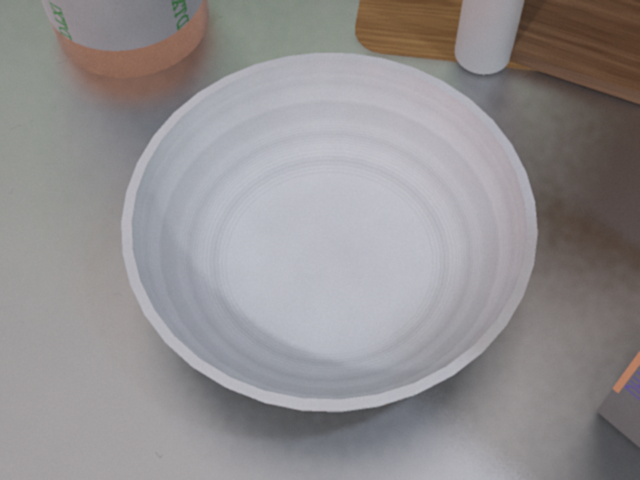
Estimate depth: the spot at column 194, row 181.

roughly 30.5 cm

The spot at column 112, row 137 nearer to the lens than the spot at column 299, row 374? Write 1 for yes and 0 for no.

0

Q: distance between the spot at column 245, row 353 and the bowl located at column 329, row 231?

roughly 5.3 cm

